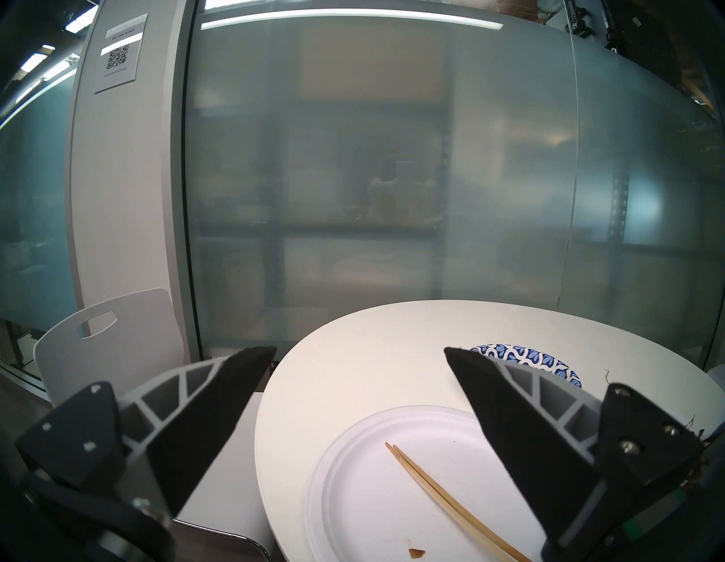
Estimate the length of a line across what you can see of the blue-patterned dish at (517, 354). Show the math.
True size: about 15.5 cm
Opposite edges: (486, 344), (577, 375)
Size in the image = sqrt((577 - 486)^2 + (375 - 344)^2) = 96 px
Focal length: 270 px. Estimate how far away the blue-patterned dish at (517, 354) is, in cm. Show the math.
Distance = focal length * true size / size in the image = 270 * 15.5 / 96 = 43.6 cm
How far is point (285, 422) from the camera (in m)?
0.349
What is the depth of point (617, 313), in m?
0.969
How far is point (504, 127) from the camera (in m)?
0.831
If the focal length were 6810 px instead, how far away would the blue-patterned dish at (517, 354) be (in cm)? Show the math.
Distance = focal length * true size / size in the image = 6810 * 15.5 / 96 = 1099.5 cm
